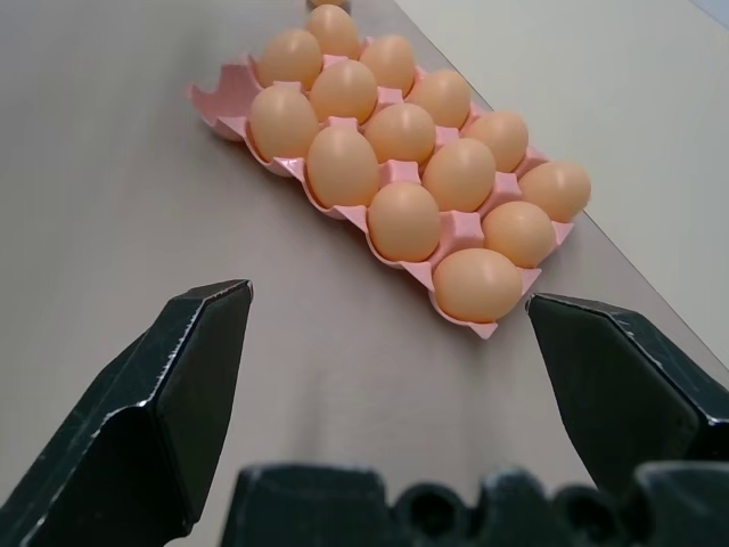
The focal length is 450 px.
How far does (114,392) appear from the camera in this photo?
5.7 cm

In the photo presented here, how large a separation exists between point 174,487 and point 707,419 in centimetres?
7.2

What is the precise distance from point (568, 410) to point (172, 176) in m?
0.254

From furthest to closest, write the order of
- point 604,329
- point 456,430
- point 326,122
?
point 326,122 → point 456,430 → point 604,329

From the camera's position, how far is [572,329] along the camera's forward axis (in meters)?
0.084

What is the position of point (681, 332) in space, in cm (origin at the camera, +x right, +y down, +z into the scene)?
(20.3, 3.7, 28.0)

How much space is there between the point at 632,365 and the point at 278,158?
0.216 m

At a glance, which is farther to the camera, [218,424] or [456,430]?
[456,430]

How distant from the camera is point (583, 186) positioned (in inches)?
10.83

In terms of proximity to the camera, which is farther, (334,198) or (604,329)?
(334,198)

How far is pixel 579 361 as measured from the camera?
8.2 cm

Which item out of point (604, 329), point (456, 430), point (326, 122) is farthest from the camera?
point (326, 122)

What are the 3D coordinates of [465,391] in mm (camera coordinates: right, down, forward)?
(55, 61, 233)

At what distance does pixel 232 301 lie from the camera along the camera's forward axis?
0.087 metres

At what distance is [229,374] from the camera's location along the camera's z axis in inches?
3.40

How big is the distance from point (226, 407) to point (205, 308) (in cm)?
2.2

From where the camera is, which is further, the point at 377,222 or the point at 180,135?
the point at 180,135

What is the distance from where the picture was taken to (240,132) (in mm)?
265

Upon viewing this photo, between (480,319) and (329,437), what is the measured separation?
0.094m

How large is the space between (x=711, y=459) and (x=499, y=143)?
25.0 cm

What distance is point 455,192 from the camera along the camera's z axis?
0.839 ft

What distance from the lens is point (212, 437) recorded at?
0.247ft

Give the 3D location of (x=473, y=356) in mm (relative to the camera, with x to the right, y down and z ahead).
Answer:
(63, 46, 247)
